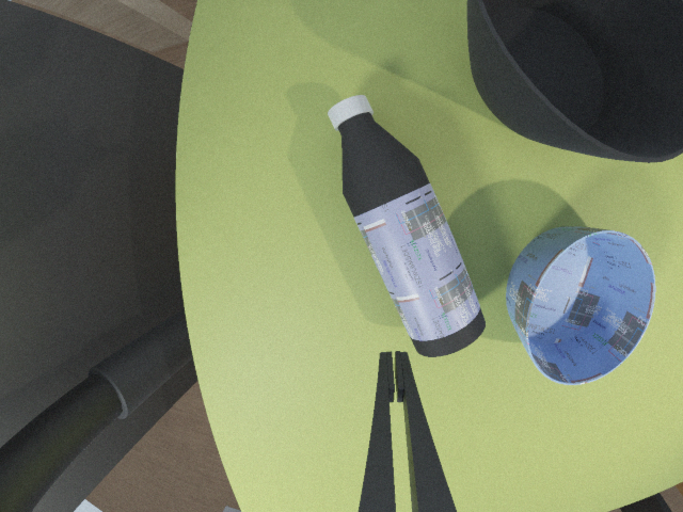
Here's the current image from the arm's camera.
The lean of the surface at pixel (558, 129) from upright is 6 deg.
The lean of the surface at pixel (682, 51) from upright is 8 deg.
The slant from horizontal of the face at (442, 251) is 37 deg.
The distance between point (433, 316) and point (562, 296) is 13.9 cm.
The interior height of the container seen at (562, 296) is 6.2 cm.
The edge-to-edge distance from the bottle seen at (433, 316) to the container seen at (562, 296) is 2.4 cm.
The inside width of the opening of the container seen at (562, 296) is 12.0 cm.
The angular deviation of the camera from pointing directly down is 16 deg.
